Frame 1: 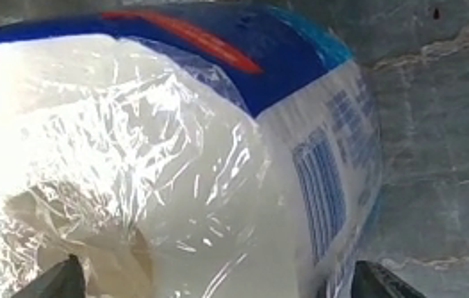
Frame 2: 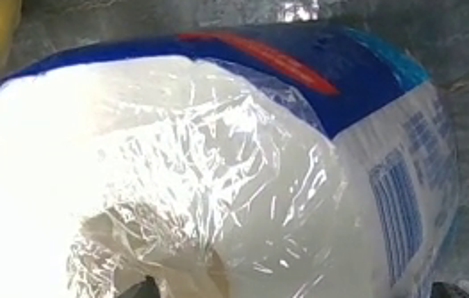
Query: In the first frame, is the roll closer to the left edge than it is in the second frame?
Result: Yes
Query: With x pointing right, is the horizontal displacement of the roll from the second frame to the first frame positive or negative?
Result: Negative
